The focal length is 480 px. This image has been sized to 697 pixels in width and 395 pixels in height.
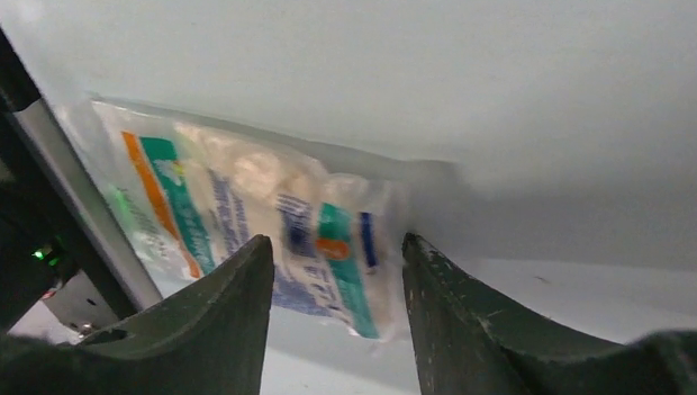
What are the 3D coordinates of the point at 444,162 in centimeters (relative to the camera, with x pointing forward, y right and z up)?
(12.5, 2.5, 0.9)

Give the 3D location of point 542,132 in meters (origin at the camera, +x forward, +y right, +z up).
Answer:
(0.110, 0.044, 0.015)

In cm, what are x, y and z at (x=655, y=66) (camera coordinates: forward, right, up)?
(9.2, 5.8, 2.5)

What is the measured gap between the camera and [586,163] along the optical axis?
0.364 feet

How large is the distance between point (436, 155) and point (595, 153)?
3.6 centimetres

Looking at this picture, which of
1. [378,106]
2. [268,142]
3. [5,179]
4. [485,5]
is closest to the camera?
[485,5]

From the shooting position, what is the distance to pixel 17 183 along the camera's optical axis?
20.4 cm

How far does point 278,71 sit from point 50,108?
11.3 centimetres

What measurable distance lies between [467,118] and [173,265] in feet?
0.51

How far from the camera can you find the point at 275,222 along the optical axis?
0.15 m

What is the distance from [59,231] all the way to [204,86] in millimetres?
135

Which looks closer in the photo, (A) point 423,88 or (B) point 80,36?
(A) point 423,88

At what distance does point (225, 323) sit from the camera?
87 millimetres

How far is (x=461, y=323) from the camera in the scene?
0.08 metres

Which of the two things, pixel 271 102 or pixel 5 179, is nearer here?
pixel 271 102

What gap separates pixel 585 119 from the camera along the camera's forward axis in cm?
10.4

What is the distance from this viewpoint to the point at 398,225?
139 millimetres

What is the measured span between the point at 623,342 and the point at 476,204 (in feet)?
0.21

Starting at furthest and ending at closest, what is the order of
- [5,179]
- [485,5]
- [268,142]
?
[5,179] > [268,142] > [485,5]

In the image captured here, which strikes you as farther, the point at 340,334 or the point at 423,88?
the point at 340,334

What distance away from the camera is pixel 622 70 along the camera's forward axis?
3.71 inches

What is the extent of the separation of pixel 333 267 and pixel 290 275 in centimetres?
2.4

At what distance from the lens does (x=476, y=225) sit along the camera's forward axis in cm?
13.6
